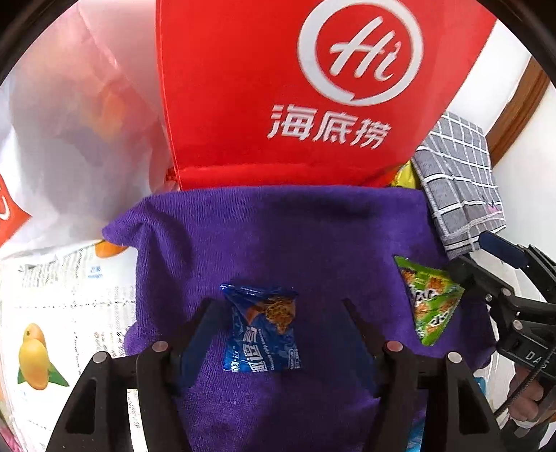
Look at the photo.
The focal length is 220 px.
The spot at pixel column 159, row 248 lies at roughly 137 mm from the camera.
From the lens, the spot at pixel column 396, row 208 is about 216 mm away.
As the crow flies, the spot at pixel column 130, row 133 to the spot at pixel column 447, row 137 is 416 mm.
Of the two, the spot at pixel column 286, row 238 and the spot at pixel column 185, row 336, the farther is the spot at pixel column 286, row 238.
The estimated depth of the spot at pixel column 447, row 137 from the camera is 264 mm.
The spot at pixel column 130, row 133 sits 123 mm from the camera.
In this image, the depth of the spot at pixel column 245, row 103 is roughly 116 mm.
